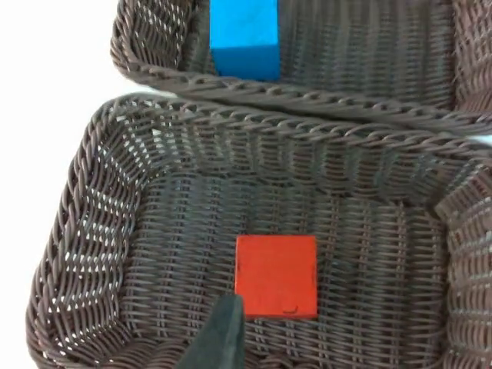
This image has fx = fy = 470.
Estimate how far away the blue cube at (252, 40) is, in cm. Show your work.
Actual size ≈ 5.0 cm
Edge pixels: (209, 40), (278, 40)
Size in pixels = 278 - 209 = 69 px
Depth = focal length × actual size / size in pixels = 470 × 5.0 / 69 = 34.1 cm
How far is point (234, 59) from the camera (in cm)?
35.0
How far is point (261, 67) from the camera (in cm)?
36.1
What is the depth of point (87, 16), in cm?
43.5
